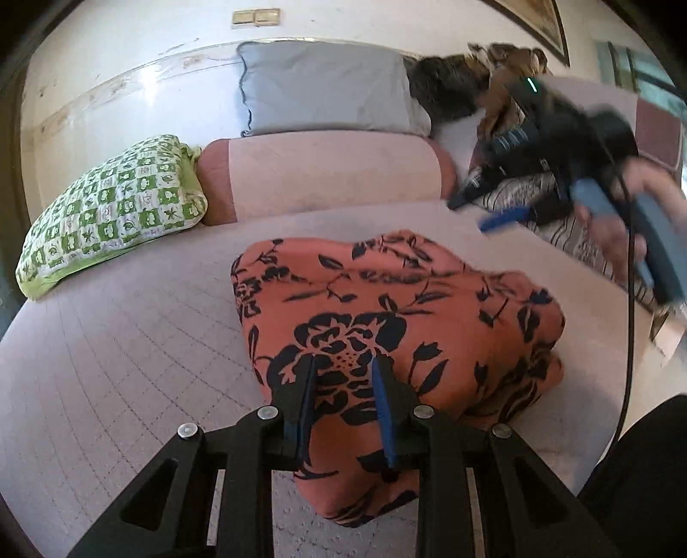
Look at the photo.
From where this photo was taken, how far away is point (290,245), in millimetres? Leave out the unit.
280
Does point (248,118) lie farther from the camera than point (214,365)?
yes
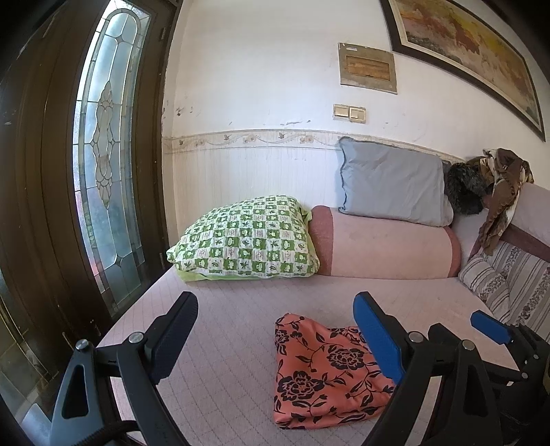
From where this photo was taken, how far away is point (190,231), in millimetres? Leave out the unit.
745
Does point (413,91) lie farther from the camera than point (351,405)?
yes
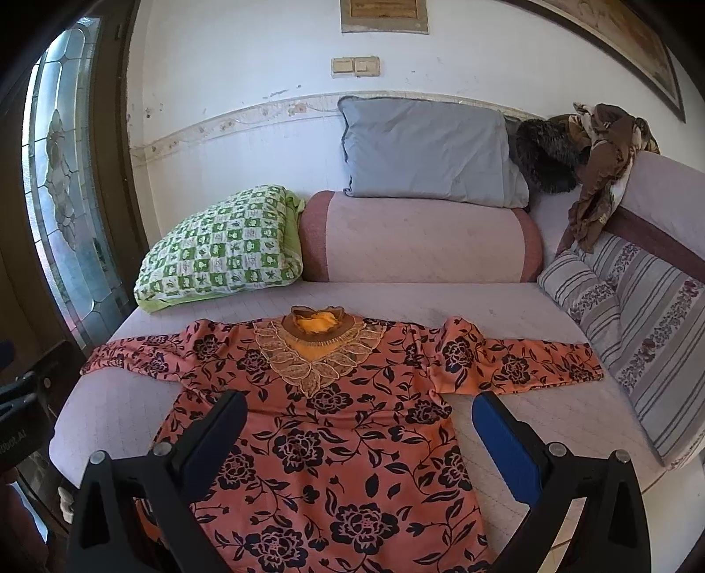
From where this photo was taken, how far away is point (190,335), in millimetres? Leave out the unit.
518
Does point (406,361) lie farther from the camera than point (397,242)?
no
